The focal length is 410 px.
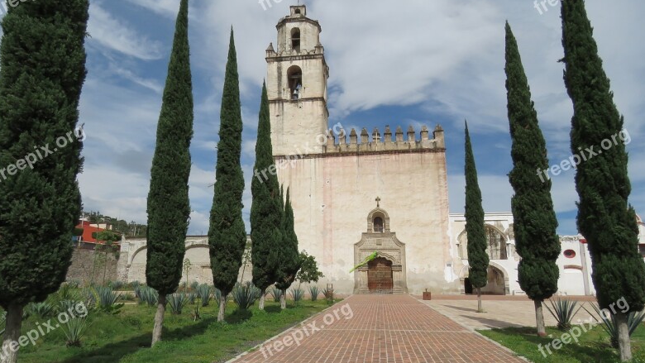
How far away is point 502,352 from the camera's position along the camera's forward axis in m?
7.74

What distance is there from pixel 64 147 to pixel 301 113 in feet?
77.6

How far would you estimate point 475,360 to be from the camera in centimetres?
708

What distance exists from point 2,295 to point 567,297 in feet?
92.3

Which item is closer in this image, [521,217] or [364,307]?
[521,217]

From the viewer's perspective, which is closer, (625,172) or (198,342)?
(625,172)

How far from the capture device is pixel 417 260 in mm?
26503

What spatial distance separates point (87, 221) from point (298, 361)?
57101mm

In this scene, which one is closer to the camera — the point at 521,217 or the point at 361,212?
the point at 521,217

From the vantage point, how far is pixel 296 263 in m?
17.9

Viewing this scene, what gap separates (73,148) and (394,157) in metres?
23.6

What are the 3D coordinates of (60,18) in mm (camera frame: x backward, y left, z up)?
(-6266, 4028, 2507)

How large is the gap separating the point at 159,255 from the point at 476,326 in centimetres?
874

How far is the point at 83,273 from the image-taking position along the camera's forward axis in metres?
33.5

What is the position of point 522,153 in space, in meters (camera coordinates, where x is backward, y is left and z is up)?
(-10.11, -4.98, 0.70)

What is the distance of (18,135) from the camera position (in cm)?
566

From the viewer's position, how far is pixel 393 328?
36.1 ft

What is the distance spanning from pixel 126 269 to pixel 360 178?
21277 mm

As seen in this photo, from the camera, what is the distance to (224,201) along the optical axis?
11770 millimetres

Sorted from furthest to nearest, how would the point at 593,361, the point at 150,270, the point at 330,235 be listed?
the point at 330,235, the point at 150,270, the point at 593,361

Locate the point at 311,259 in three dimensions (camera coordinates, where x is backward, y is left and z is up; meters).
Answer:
(-23.16, 0.64, -4.44)

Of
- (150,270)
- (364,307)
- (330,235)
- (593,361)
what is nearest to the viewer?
(593,361)

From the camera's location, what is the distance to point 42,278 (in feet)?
18.4
